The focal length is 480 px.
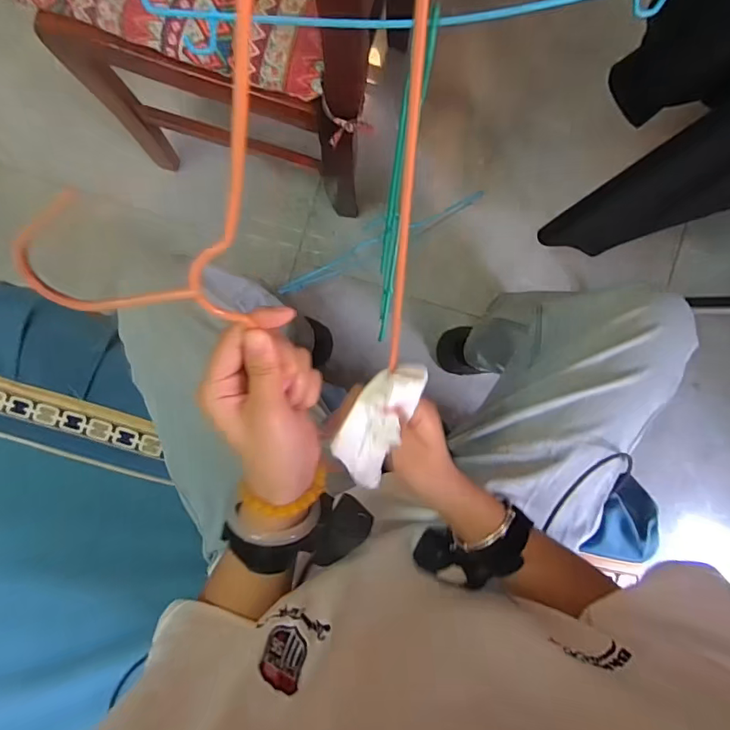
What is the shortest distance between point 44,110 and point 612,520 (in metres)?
1.54

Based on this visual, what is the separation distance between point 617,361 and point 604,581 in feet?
0.83

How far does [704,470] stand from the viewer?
106.8cm

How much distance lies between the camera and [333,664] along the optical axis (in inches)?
12.02

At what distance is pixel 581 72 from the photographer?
1.11m

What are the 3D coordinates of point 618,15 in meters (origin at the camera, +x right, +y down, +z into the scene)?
(0.567, -0.781, 1.064)

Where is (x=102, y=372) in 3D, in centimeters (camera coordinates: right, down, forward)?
(-32.3, 0.9, 58.6)

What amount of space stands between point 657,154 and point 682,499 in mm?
780

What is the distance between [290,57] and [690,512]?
47.13 inches

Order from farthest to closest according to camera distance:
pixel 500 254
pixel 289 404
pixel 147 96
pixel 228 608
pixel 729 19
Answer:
pixel 500 254
pixel 147 96
pixel 729 19
pixel 228 608
pixel 289 404

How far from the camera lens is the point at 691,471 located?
1066mm

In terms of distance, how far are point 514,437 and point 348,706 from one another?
0.36 m

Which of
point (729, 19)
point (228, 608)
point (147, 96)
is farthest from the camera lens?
point (147, 96)

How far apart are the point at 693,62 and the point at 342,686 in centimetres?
75.8

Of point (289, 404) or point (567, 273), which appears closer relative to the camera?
point (289, 404)

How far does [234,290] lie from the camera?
63.0 centimetres

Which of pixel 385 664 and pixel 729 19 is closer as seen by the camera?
pixel 385 664

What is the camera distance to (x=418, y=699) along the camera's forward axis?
11.77 inches

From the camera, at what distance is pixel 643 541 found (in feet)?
1.94

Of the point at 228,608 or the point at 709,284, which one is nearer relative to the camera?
the point at 228,608

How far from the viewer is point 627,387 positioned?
0.55m

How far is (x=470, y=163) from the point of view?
1077 mm

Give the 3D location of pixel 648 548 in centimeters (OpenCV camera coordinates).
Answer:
(35.0, 22.6, 58.8)
